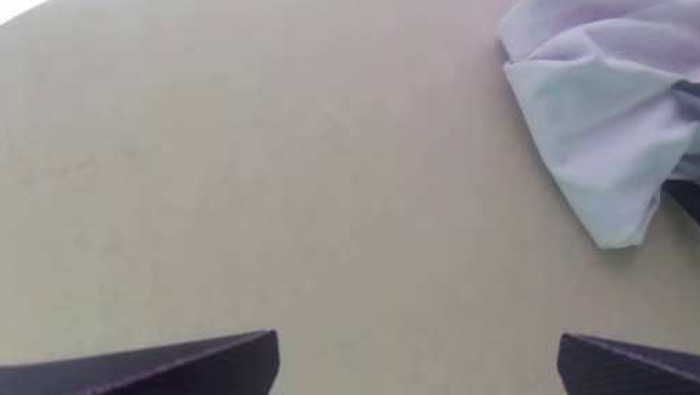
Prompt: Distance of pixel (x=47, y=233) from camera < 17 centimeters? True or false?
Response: False

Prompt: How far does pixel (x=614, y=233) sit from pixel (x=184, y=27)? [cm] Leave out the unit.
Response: 34.0

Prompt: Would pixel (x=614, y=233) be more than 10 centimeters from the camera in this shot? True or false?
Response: True

